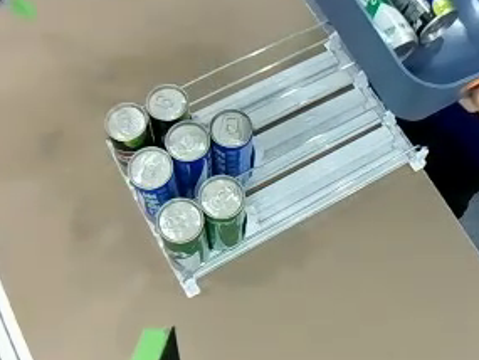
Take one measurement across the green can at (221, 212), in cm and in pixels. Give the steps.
Actual size ≈ 4.6 cm
Opposite edges: (204, 216), (245, 207)
Size in the image = √((245 − 204)² + (216 − 207)²) = 42 px
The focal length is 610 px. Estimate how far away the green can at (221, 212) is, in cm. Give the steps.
Distance = focal length × actual size ÷ size in the image = 610 × 4.6 ÷ 42 = 66.8 cm
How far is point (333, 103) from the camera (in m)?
0.881
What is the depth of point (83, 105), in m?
0.834
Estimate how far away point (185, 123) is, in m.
0.691
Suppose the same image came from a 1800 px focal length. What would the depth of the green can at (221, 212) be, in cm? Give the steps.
Distance = focal length × actual size ÷ size in the image = 1800 × 4.6 ÷ 42 = 197.1 cm
